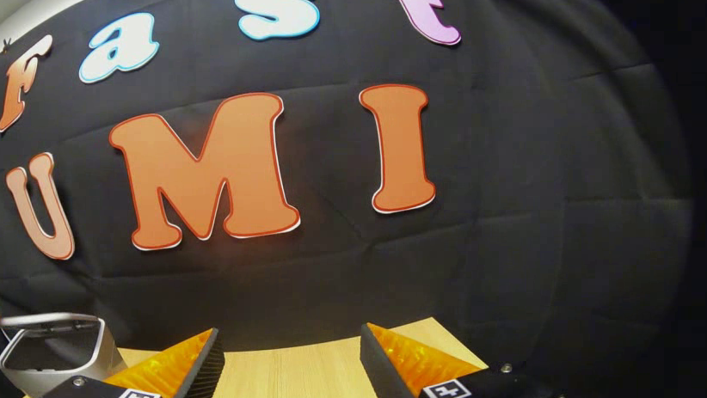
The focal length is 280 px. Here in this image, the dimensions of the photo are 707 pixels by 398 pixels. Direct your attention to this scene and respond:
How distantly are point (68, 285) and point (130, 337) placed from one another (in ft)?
0.80

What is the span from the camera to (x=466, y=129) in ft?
2.42

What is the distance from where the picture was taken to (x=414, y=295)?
0.72 meters

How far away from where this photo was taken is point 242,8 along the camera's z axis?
50.3 centimetres

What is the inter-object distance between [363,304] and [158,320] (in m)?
0.54

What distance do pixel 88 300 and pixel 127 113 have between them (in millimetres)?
559

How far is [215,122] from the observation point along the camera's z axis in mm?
502

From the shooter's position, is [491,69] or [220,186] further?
[491,69]

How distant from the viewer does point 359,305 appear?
670 millimetres

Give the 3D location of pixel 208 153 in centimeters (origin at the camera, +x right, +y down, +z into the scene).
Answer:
(-29.0, -11.0, 50.2)

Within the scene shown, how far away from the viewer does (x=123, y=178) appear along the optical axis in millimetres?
449

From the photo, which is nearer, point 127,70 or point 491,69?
point 127,70

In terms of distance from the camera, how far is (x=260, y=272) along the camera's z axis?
1.896ft

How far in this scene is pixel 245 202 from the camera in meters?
0.54

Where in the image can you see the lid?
(47, 318)

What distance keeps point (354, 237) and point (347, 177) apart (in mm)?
158

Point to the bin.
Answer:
(58, 358)

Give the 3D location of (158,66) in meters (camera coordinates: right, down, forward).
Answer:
(-0.419, -0.364, 0.454)

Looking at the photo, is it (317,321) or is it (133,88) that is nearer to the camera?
(133,88)
